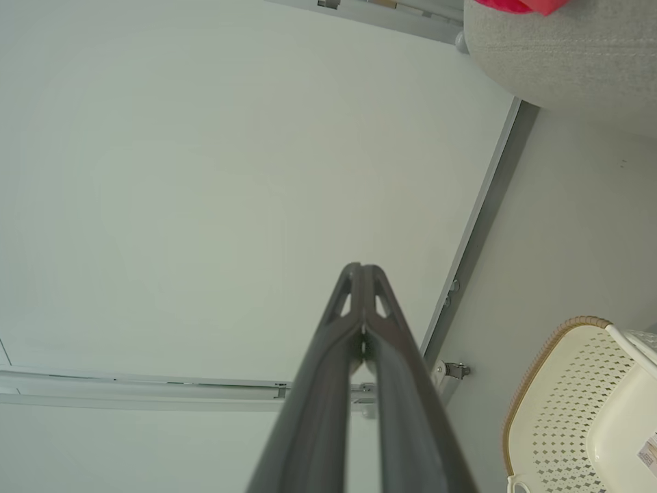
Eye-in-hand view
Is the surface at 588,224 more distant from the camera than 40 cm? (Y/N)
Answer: Y
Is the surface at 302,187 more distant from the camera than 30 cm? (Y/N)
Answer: Y
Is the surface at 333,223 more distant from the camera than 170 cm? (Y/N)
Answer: N
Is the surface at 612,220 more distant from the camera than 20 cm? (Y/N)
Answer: Y
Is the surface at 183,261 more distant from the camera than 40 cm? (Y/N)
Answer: Y
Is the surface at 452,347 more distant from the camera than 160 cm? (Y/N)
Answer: N
